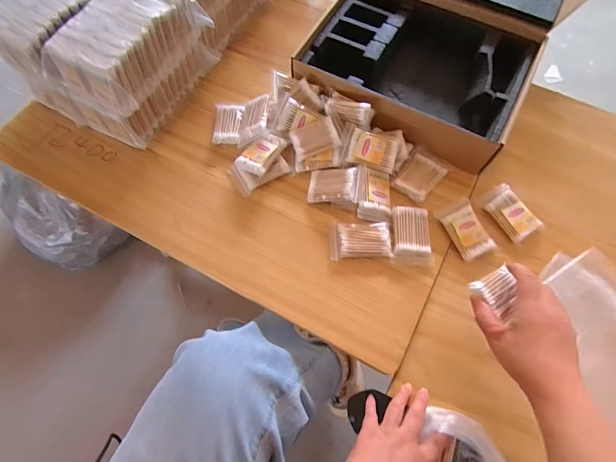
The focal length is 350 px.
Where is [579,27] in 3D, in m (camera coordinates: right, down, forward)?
(1.223, -0.917, 1.588)

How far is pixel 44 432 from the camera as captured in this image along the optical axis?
131.6 cm

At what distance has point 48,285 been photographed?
4.016 ft

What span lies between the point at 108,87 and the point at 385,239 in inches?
18.15

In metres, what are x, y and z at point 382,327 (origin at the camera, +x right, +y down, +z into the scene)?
(0.104, 0.133, 0.488)

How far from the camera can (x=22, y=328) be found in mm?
1220

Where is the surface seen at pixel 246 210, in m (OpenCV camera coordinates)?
(-0.100, -0.033, 0.574)

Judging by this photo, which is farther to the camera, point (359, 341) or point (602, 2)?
point (602, 2)

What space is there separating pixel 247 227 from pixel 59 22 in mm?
412

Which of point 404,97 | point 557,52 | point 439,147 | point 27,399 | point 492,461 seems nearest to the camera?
point 492,461

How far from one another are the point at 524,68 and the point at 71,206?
1050mm

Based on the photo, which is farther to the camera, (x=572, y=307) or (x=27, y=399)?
(x=27, y=399)

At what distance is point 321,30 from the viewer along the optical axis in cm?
62.8

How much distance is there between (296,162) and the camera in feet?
1.894

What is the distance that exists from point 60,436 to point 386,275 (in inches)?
60.66

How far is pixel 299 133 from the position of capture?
577 mm

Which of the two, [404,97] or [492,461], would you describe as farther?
[404,97]

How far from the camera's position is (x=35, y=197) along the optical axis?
924mm

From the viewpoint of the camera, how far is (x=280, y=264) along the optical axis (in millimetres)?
542

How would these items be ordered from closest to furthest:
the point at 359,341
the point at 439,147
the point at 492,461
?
the point at 492,461 < the point at 359,341 < the point at 439,147

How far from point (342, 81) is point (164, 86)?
0.987ft

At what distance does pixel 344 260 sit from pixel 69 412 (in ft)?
4.742

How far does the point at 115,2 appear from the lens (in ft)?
1.727
